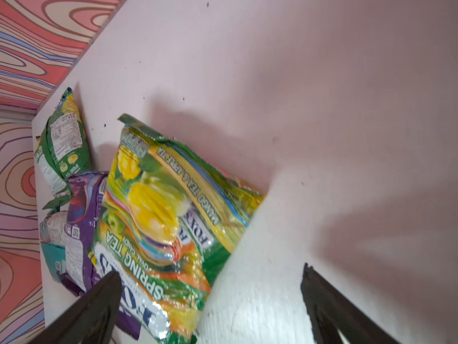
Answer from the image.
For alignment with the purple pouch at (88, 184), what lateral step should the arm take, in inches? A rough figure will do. left 5in
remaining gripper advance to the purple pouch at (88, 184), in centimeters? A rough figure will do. 12cm
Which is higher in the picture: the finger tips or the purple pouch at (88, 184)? the purple pouch at (88, 184)
